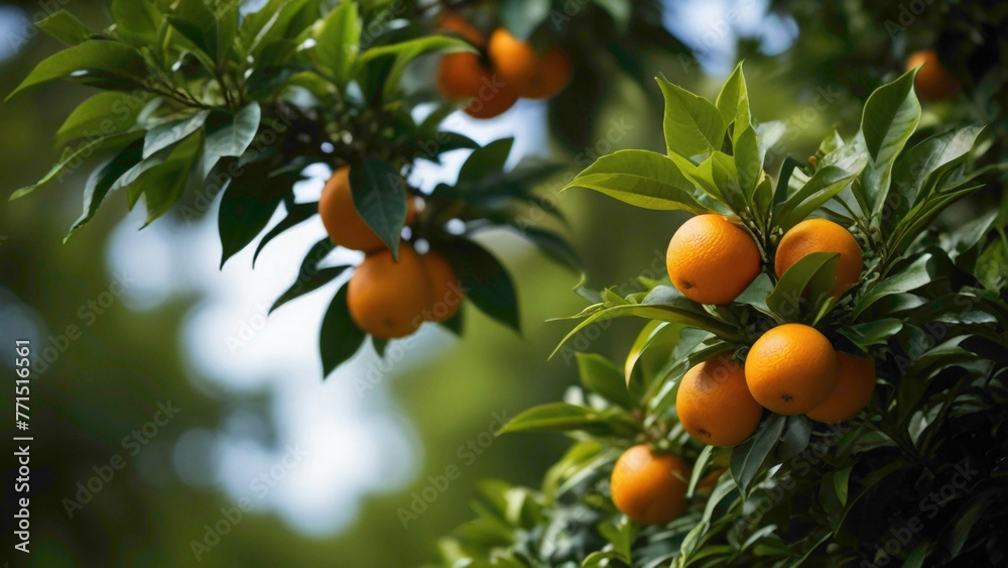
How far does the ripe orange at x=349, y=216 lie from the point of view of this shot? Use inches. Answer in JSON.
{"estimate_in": 36.5}
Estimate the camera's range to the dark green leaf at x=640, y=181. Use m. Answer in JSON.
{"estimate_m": 0.752}
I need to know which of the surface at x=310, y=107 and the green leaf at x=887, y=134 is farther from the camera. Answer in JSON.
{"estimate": "surface at x=310, y=107"}
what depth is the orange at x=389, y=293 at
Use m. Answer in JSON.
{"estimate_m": 0.941}
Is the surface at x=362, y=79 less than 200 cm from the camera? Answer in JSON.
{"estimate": true}
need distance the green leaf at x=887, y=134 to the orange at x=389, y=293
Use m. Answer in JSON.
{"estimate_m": 0.410}
